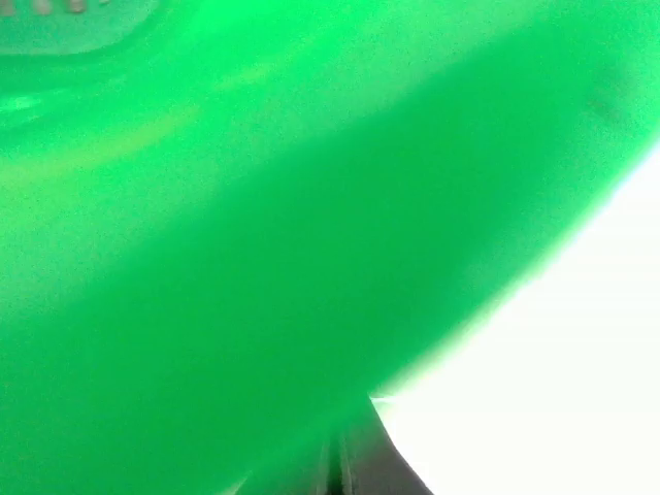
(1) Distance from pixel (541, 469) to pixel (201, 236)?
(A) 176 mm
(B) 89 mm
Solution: (A) 176 mm
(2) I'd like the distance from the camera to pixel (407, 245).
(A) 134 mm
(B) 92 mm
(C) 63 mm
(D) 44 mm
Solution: (A) 134 mm
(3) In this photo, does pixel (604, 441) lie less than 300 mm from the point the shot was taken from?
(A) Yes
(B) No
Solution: (A) Yes
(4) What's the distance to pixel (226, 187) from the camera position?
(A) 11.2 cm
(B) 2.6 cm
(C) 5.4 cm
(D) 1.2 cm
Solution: (A) 11.2 cm
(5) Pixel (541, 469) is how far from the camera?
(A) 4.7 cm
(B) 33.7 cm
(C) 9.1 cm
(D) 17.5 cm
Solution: (D) 17.5 cm
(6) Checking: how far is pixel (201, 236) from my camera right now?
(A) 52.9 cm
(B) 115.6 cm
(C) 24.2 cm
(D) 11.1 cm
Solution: (D) 11.1 cm
